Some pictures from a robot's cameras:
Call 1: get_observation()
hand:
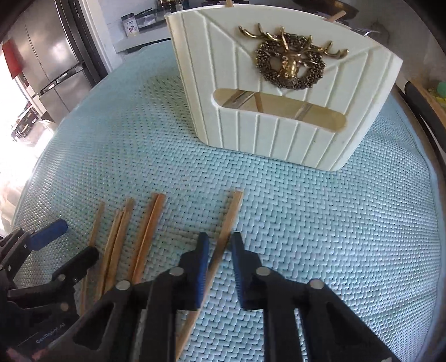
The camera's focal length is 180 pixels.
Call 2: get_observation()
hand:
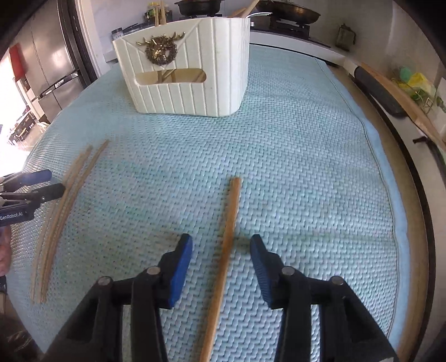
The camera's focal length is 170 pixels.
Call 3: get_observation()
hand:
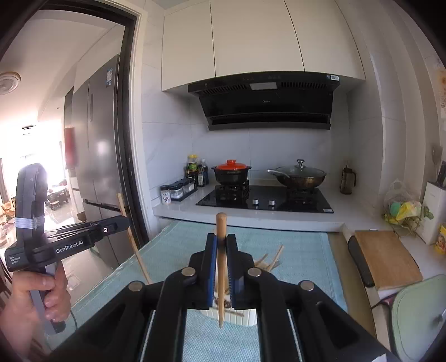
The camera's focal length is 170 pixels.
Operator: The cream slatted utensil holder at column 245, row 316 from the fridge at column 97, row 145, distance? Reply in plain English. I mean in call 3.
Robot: 50.3 inches or so.
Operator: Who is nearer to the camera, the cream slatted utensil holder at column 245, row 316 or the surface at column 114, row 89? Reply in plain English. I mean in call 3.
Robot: That's the cream slatted utensil holder at column 245, row 316.
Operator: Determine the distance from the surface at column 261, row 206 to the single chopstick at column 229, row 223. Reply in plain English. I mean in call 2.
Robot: I get 1.2 inches.
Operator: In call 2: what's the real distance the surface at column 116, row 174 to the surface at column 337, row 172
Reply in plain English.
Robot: Close to 9.5 inches.
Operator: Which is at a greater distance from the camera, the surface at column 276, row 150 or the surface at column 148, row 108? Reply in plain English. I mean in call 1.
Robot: The surface at column 148, row 108 lies farther out.
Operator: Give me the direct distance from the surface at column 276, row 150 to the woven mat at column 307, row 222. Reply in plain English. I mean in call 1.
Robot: It's about 2.5 inches.
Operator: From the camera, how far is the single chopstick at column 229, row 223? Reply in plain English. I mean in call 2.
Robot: About 5.3 inches from the camera.
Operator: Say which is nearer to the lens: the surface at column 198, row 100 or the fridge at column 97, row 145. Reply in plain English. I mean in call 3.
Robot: the fridge at column 97, row 145
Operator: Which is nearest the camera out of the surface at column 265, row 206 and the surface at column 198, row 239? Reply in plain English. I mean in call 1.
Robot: It looks like the surface at column 198, row 239 is nearer.
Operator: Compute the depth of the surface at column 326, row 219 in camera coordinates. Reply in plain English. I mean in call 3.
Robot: The camera is 26.5 inches from the surface at column 326, row 219.
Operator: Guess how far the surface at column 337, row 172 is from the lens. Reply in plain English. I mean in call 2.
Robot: It's about 6.1 inches away.
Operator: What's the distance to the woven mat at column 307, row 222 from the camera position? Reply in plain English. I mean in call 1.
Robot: 4.9 inches from the camera.
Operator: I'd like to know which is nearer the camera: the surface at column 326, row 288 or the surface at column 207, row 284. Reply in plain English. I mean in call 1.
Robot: The surface at column 326, row 288 is closer to the camera.
